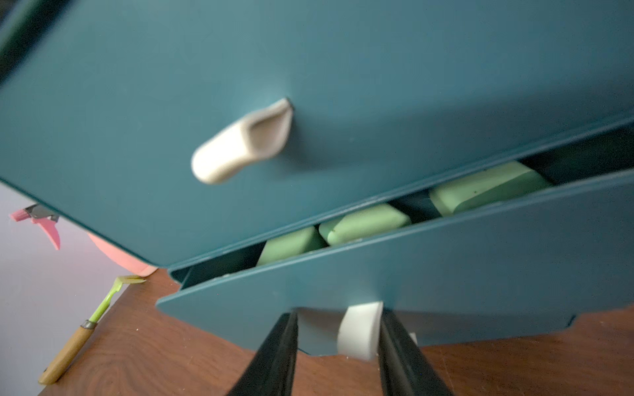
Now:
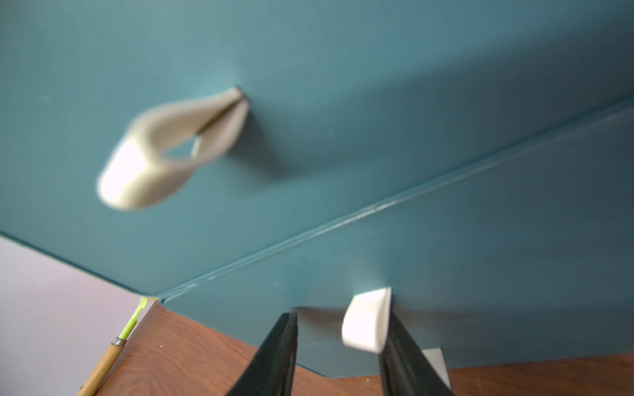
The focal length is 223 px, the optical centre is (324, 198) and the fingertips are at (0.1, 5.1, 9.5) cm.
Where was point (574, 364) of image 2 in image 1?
[518, 342]
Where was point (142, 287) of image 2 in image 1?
[159, 259]
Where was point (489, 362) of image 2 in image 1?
[452, 341]
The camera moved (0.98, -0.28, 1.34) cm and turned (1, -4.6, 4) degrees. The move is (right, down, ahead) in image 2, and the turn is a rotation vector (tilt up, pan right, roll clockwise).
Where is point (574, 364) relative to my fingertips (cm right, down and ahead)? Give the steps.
Same point in image 1: (518, 342)
Lens distortion: small, but non-square pixels can throw off triangulation
Estimated depth ≈ 11.8 cm
Right of the camera ≈ 13.3 cm
Down from the camera ≈ 8.3 cm
Offset = (right, down, depth) - fingertips = (13.3, 8.3, 11.8) - (0.1, 5.1, 9.5) = (13.2, 3.2, 2.3) cm
Between the fingers? no
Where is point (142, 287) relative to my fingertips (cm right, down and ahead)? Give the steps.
Same point in image 1: (159, 259)
Lens distortion: small
Corrected for the turn = (159, 259) rotated by (-1, 4.6, -4) degrees = (189, 270)
Disparity in x = 189 - 142 = 47 px
Pixels from centre = 189 - 324 = -135 px
Depth = (focal length × move right - pixels from centre × move ahead) / disparity = (223 × 0.98 - (-135) × 1.34) / 47 = (218.54 - (-180.9)) / 47 = 399.44 / 47 = 8.5 cm
Right of the camera ≈ -7.0 cm
Down from the camera ≈ 3.2 cm
Offset = (right, down, depth) - fingertips = (-7.0, 3.2, 8.5) - (0.1, 5.1, 9.5) = (-7.1, -1.9, -1.0) cm
Between the fingers? no
